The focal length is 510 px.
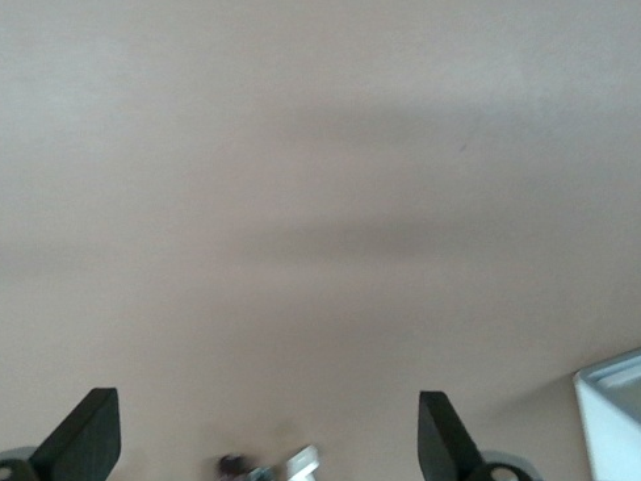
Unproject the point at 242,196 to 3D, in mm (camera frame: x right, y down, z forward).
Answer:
(-64, -36, 414)

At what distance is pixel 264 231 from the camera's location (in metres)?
0.42

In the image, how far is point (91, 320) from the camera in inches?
16.49

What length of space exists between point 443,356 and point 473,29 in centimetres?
28.9

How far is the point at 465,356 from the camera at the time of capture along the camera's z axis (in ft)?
1.60

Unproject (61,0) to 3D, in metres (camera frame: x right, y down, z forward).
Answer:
(-0.188, -0.174, 0.354)

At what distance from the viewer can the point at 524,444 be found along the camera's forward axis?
0.53 metres

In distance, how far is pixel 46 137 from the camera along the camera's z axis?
37.6cm

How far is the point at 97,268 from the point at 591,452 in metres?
0.51

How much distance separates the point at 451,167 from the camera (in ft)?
1.44

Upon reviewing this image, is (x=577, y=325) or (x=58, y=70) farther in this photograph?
(x=577, y=325)

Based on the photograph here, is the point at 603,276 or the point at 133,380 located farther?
the point at 603,276

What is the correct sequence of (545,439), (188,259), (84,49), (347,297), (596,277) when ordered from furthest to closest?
(545,439) → (596,277) → (347,297) → (188,259) → (84,49)

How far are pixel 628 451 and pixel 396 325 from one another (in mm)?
230

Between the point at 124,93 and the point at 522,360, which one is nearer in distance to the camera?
the point at 124,93

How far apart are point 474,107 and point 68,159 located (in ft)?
1.08

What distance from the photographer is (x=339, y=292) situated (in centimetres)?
45.0

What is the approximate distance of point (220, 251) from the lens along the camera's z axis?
42.3 centimetres

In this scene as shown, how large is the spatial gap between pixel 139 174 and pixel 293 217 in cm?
12.8

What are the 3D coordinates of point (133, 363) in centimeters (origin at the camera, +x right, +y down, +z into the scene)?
(-16.1, 10.6, 43.4)

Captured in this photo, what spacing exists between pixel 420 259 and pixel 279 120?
0.17m

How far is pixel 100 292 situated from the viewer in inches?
16.31

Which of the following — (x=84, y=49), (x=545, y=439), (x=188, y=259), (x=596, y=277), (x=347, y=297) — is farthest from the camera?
(x=545, y=439)
